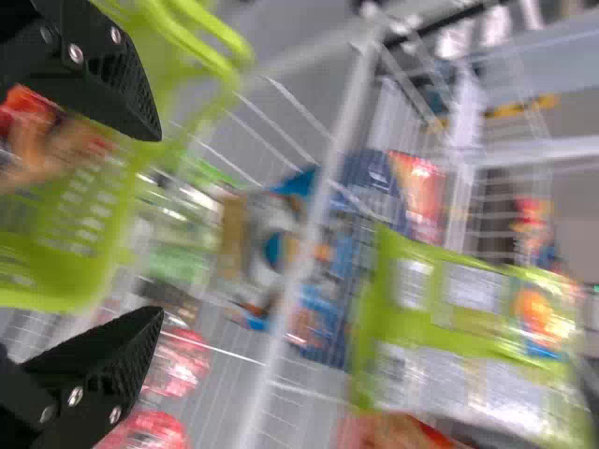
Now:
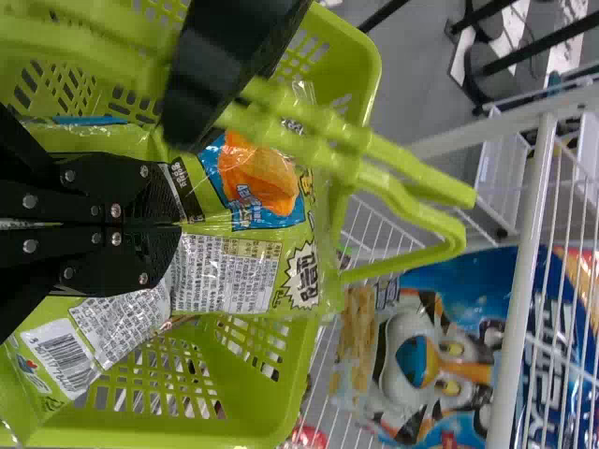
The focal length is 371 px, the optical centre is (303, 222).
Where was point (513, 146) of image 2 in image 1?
[405, 119]
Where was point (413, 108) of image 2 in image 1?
[316, 72]
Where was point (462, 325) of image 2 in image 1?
hidden
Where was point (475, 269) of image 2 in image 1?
hidden
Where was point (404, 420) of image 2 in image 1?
[263, 298]
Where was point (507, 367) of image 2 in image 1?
[316, 201]
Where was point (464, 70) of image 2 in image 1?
hidden
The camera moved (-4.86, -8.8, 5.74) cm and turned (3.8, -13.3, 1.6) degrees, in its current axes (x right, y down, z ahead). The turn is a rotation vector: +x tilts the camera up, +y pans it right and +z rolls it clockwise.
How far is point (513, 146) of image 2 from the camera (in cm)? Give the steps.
Same point in image 1: (405, 119)
Lens distortion: small
Without the rotation = (405, 119) rotated by (-3.8, 13.3, -1.6) degrees = (500, 132)
Parallax in y = 132 - 146 = -14 px
Pixels from centre = 132 - 222 = -90 px
Depth = (focal length · move down - pixels from centre · move ahead) / parallax = (371 · (-8.8) - (-90) · 5.74) / (-14) = (-3264.8 - (-516.6)) / (-14) = -2748.2 / (-14) = 196.3 cm
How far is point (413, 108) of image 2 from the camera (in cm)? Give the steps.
Same point in image 1: (316, 72)
Lens distortion: small
Without the rotation = (316, 72) rotated by (-3.8, 13.3, -1.6) degrees = (399, 94)
Parallax in x = 399 - 413 = -14 px
Pixels from centre = 399 - 303 = 96 px
Depth = (focal length · move right - pixels from centre · move ahead) / parallax = (371 · (-4.86) - 96 · 5.74) / (-14) = (-1803.06 - 551.04) / (-14) = -2354.1 / (-14) = 168.2 cm
